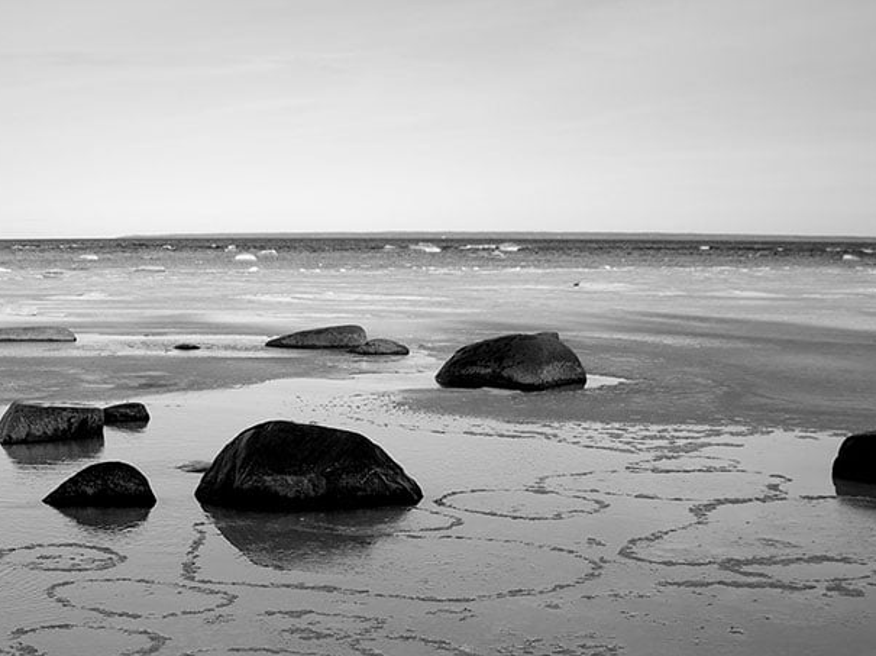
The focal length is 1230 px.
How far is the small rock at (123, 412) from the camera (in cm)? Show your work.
Edges: (103, 415), (150, 414)
True size: about 33.5 cm
Size in pixels = sqrt((150 - 103)^2 + (415 - 414)^2) = 47 px
Depth = focal length * true size / size in pixels = 1230 * 33.5 / 47 = 876.7 cm
